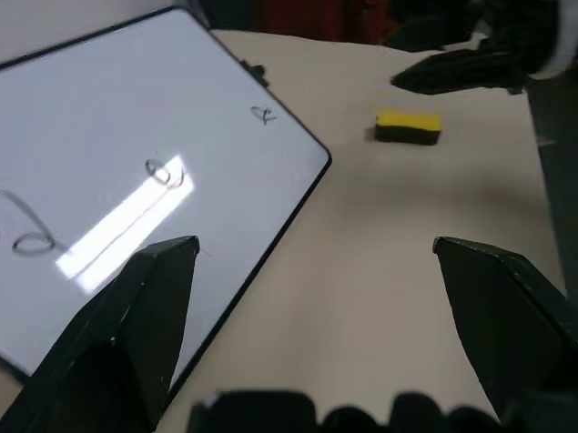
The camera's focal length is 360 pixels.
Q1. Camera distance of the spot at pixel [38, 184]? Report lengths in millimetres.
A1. I'd say 217 millimetres.

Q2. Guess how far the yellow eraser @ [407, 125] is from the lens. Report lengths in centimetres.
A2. Somewhere near 40.0 centimetres.

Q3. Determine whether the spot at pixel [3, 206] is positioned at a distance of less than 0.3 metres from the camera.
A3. yes

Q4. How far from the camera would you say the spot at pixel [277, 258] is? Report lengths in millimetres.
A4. It's roughly 306 millimetres from the lens.

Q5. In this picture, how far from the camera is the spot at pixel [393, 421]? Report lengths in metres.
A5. Approximately 0.053 metres.

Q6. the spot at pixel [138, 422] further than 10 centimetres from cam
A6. no

